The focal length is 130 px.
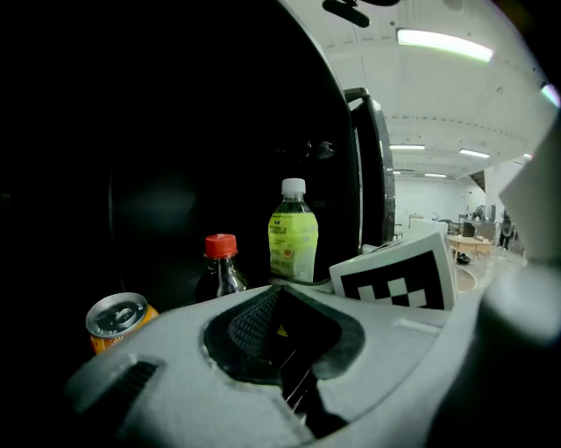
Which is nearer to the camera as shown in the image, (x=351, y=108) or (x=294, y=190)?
(x=294, y=190)

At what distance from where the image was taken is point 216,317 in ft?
0.20

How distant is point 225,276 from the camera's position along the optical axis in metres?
0.11

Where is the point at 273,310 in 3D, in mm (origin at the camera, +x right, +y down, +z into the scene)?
(-6, 67, 89)

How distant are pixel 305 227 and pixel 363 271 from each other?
7.8cm

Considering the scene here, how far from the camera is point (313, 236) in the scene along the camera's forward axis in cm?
14.1

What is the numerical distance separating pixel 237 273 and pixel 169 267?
0.814 feet

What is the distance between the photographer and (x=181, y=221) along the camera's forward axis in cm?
26.0

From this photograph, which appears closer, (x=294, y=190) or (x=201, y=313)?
(x=201, y=313)

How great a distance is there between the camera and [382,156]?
158 mm

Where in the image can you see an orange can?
[118,319]

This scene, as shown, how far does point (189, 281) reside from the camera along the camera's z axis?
27.5 cm

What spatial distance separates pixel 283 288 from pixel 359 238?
0.17 meters

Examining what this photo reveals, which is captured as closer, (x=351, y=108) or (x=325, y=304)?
(x=325, y=304)

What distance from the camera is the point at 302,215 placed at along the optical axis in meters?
0.14

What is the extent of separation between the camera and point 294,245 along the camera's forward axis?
0.444 feet

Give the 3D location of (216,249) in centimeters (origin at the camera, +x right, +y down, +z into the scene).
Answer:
(-5.5, 2.4, 10.6)

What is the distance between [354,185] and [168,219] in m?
0.36
